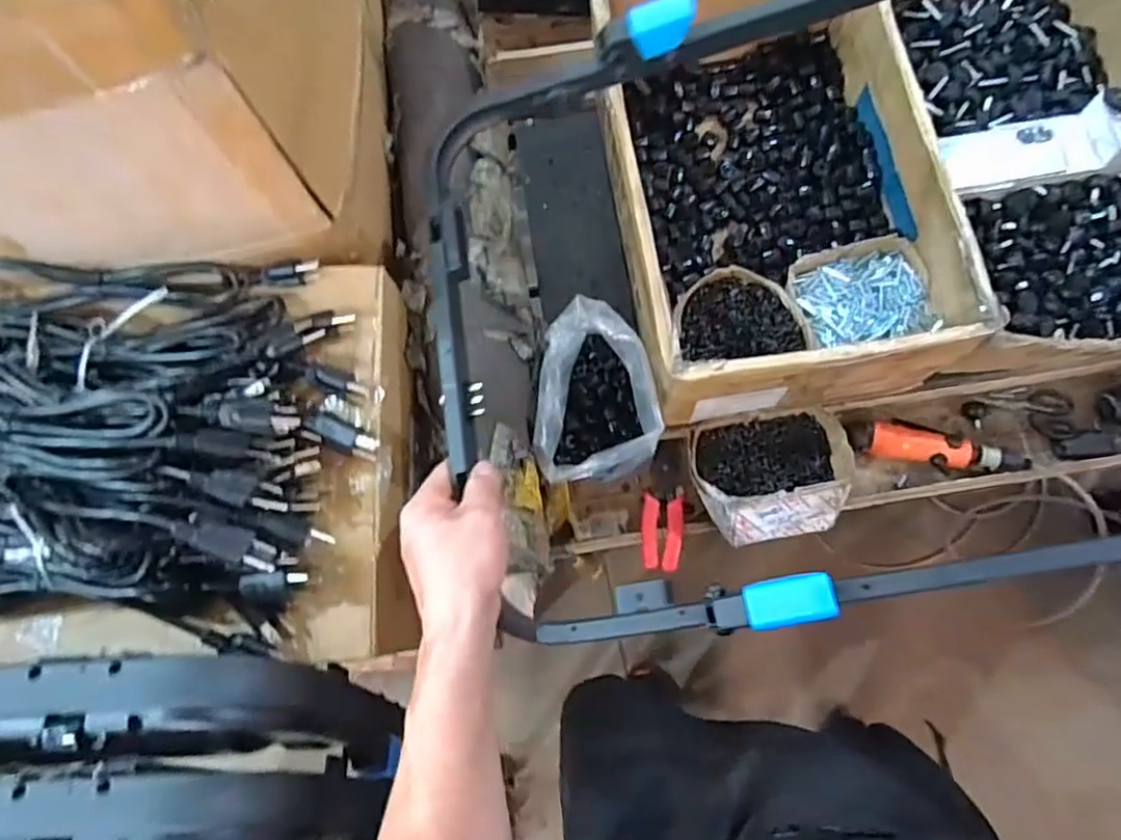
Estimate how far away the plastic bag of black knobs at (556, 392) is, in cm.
74.7
